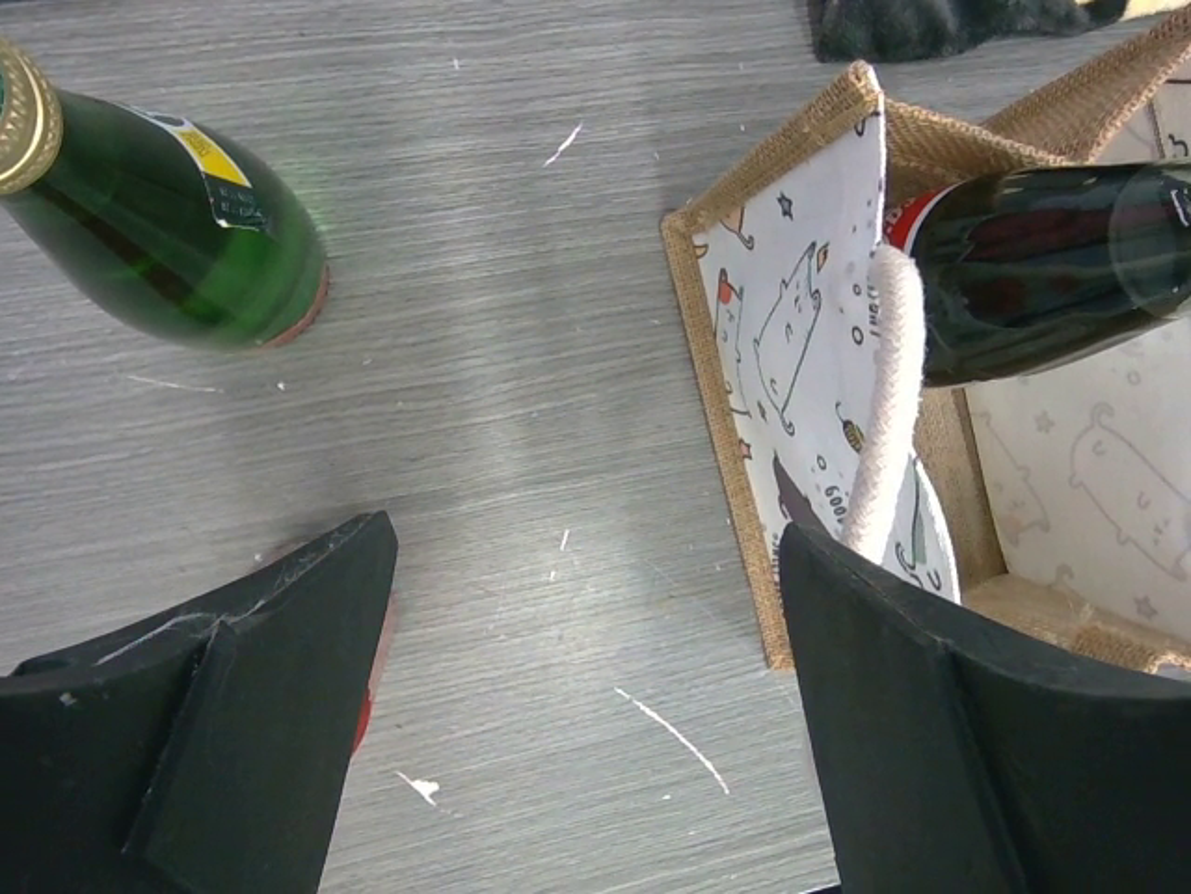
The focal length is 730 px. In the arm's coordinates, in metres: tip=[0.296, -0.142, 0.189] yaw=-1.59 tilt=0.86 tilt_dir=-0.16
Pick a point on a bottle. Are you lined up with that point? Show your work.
Bottle: pixel (162, 218)
Where the gripper would land if lowered vertically: (523, 476)
Gap right in the picture ≈ -0.096 m
Gap up in the picture ≈ 0.070 m
Picture right, in the arm's axes = (cos(yaw), sin(yaw)) = (cos(-1.59), sin(-1.59)) = (-0.019, -1.000)
Picture up, in the arm's axes = (-sin(yaw), cos(yaw)) = (1.000, -0.019)
Move = gap right · picture right + gap up · picture up = -0.096 · (-0.019, -1.000) + 0.070 · (1.000, -0.019) = (0.072, 0.095) m
New position = tip + move = (0.296, -0.142) + (0.072, 0.095) = (0.368, -0.047) m
Length of the move = √(0.072² + 0.095²) = 0.119 m
Lined up (within 0.02 m)? 0.119 ≥ 0.02, so no
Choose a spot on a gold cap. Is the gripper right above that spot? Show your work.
Gold cap: pixel (30, 112)
Where the gripper would land if lowered vertically: (523, 476)
Gap right in the picture ≈ -0.099 m
Gap up in the picture ≈ 0.075 m
Picture right, in the arm's axes = (cos(yaw), sin(yaw)) = (cos(-1.59), sin(-1.59)) = (-0.019, -1.000)
Picture up, in the arm's axes = (-sin(yaw), cos(yaw)) = (1.000, -0.019)
Move = gap right · picture right + gap up · picture up = -0.099 · (-0.019, -1.000) + 0.075 · (1.000, -0.019) = (0.077, 0.098) m
New position = tip + move = (0.296, -0.142) + (0.077, 0.098) = (0.373, -0.044) m
Length of the move = √(0.077² + 0.098²) = 0.125 m
Lined up (within 0.02 m)? 0.125 ≥ 0.02, so no
